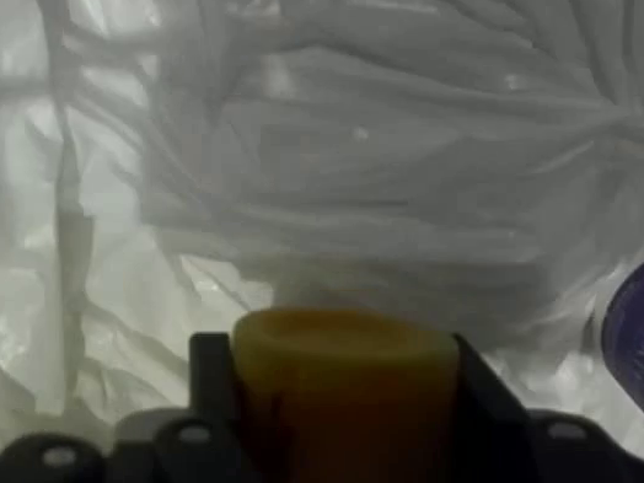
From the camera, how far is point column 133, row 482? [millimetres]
roughly 119 millimetres
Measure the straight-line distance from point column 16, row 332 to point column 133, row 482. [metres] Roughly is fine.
roughly 0.08 metres
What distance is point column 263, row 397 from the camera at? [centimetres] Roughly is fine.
roughly 14 centimetres
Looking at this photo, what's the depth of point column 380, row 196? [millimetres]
roughly 216 millimetres
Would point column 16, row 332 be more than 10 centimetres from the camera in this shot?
yes
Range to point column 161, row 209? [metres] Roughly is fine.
roughly 0.21 metres
